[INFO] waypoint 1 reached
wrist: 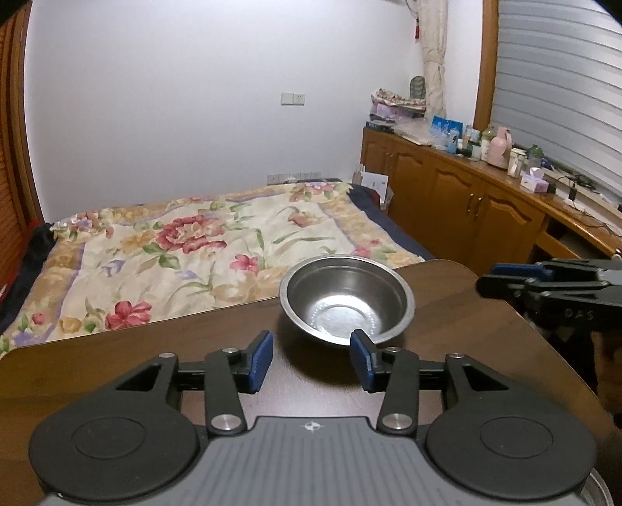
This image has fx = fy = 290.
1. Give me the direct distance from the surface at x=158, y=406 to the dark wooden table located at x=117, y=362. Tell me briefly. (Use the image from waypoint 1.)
22.0 centimeters or so.
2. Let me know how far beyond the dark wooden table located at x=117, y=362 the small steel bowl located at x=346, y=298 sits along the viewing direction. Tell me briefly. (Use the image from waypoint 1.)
Roughly 9.2 centimeters.
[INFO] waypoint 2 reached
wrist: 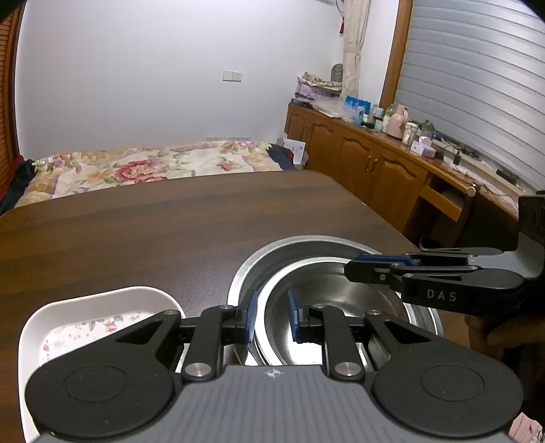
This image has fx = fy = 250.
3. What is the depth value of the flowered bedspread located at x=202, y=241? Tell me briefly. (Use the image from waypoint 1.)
Somewhere near 88.1 centimeters.
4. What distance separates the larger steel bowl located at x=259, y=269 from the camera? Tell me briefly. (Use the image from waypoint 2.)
Its depth is about 19.0 centimeters.
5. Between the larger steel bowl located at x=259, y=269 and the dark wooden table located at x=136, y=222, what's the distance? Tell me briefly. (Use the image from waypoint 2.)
Just about 19.6 centimeters.
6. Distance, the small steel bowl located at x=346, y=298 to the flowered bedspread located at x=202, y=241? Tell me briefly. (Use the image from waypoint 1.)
The distance is about 70.8 centimeters.
